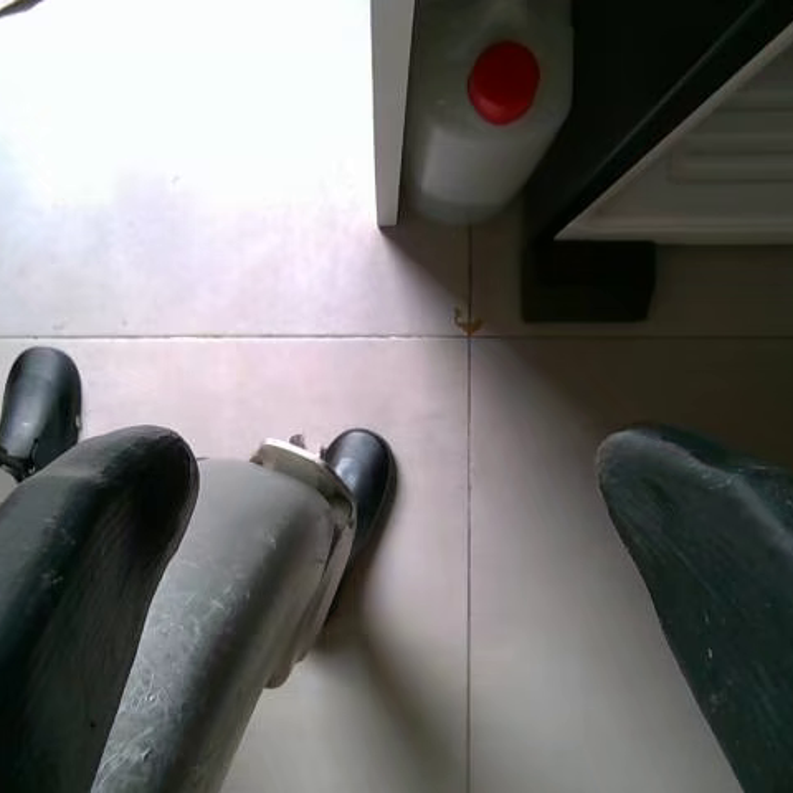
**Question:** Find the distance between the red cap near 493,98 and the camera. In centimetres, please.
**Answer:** 39.2 cm.

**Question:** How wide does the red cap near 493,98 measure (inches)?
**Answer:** That'd be about 1.6 in.

